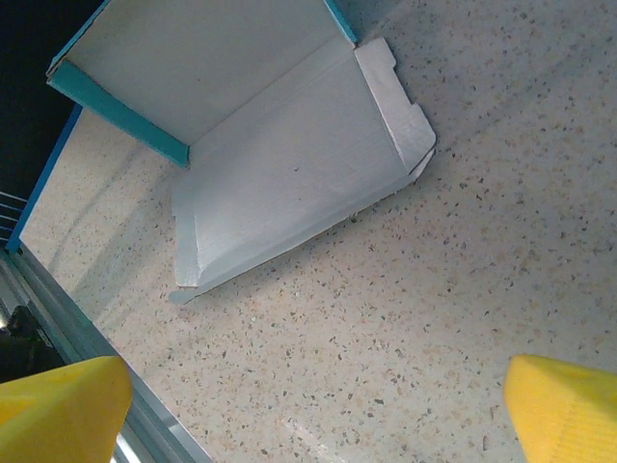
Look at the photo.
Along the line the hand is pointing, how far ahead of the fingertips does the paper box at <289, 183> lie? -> Approx. 21.4 cm.
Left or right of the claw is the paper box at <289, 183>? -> Pretty sure it's left.
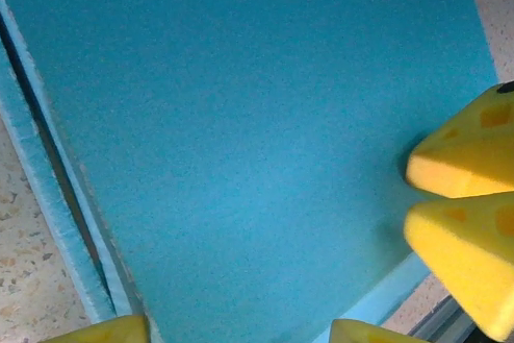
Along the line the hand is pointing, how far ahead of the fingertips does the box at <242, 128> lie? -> Approx. 3.6 cm.
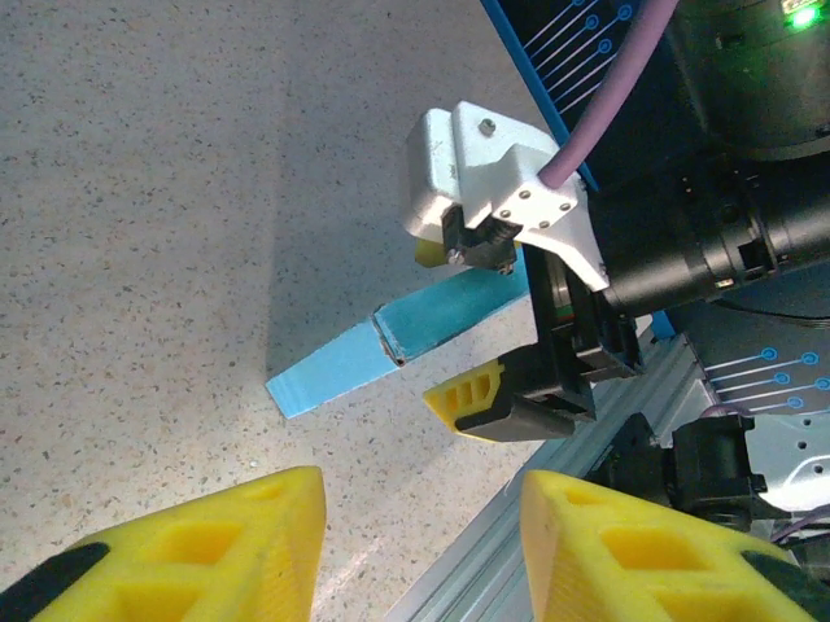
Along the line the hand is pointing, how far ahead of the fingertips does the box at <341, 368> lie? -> Approx. 15.1 cm.
